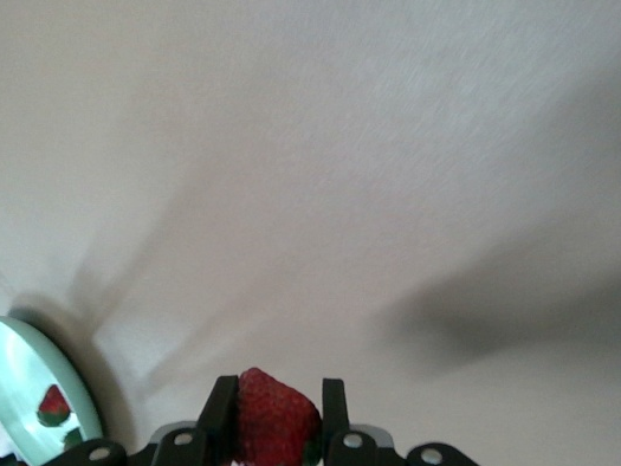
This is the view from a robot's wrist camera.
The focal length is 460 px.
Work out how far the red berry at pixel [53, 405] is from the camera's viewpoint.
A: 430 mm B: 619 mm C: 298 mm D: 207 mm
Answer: A
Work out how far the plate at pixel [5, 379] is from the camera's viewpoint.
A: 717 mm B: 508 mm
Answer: B
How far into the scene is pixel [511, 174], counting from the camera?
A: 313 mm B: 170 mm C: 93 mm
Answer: B
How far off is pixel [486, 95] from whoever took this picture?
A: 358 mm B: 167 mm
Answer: B
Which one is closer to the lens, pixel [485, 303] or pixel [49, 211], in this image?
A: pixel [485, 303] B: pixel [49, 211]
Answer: A
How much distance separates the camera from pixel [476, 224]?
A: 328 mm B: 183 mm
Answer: B
